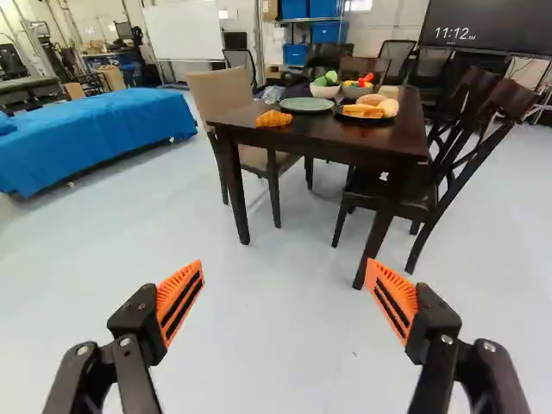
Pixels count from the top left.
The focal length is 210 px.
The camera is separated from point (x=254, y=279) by 1070 mm.
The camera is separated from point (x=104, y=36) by 5179 mm.
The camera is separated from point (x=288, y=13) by 3125 mm.
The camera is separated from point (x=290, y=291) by 1020 mm.
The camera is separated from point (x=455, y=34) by 2518 mm.
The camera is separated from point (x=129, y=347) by 100 mm.
